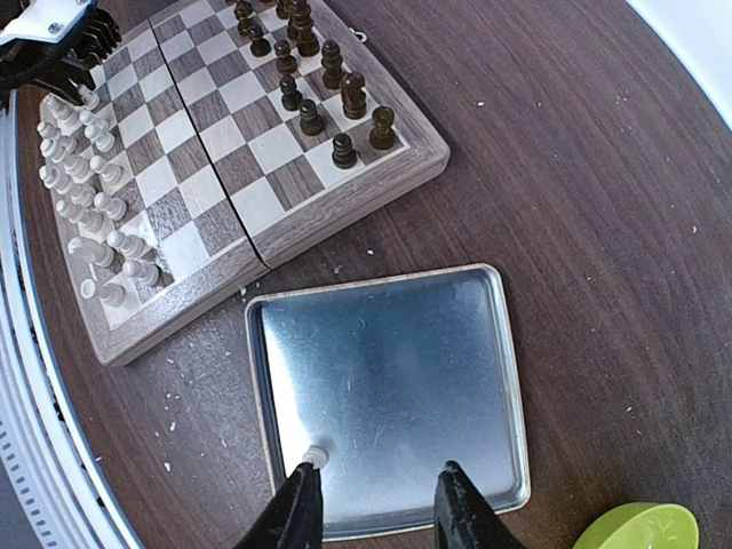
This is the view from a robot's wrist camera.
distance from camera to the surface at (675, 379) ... 9.5 in.
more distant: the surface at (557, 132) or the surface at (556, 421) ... The surface at (557, 132).
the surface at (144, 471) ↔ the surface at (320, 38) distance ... 14.2 in.
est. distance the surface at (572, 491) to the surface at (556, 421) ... 2.3 in.
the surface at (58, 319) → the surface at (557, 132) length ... 17.5 in.
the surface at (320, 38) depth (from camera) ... 10.6 in.
